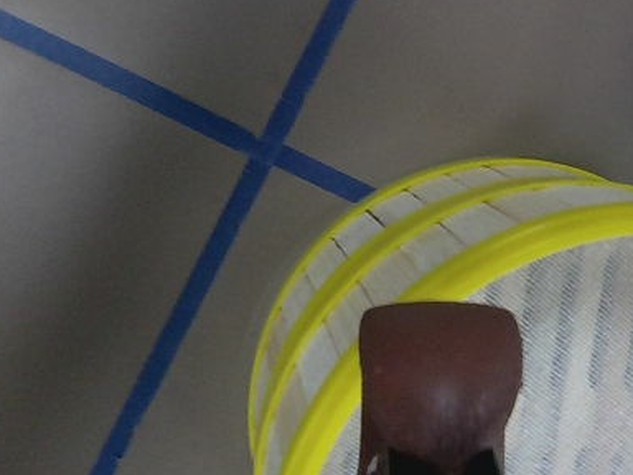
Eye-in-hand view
### Can you estimate how far point (167,131) is from point (297,396) in millimeters? Answer in JSON.
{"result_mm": 130}

### How much farther than point (297,396) is point (167,131) from the camera in millimeters? Answer in JSON.
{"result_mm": 72}

### what depth is point (436,446) at
Answer in millimeters. Answer in JSON.
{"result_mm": 142}

### So how far away from us is point (104,277) in this picture in millimeters? Answer in JSON.
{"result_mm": 328}

### Judging from the image, how far is point (536,287) from point (104,277) in millimeters? Answer in JSON.
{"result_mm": 178}

### From the camera's point of view, is point (436,419) or point (536,287) farther away? Answer in JSON.
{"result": "point (536,287)"}

### What is the distance between the camera and point (42,274) in millimeters? Answer in JSON.
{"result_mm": 325}

